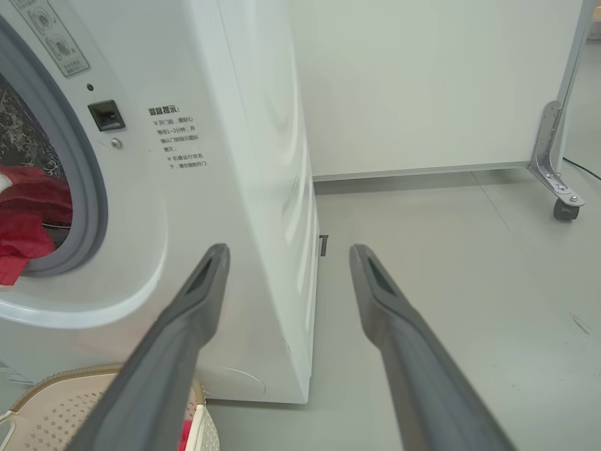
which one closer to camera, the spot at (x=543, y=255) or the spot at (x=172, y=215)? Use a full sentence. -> Checking the spot at (x=543, y=255) against the spot at (x=172, y=215), the one with less depth is the spot at (x=172, y=215).
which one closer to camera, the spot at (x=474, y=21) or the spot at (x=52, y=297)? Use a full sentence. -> Checking the spot at (x=474, y=21) against the spot at (x=52, y=297), the one with less depth is the spot at (x=52, y=297).
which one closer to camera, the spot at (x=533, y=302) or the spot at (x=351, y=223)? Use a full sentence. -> Checking the spot at (x=533, y=302) against the spot at (x=351, y=223), the one with less depth is the spot at (x=533, y=302).
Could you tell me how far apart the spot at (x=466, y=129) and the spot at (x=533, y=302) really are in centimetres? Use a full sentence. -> As the crow flies, the spot at (x=466, y=129) to the spot at (x=533, y=302) is 38.9 cm.
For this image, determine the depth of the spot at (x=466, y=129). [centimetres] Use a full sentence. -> Looking through the camera, the spot at (x=466, y=129) is about 71.2 cm away.
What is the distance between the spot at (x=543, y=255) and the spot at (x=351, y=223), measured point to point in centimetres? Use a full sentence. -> A string stretched from the spot at (x=543, y=255) to the spot at (x=351, y=223) would measure 36.8 cm.
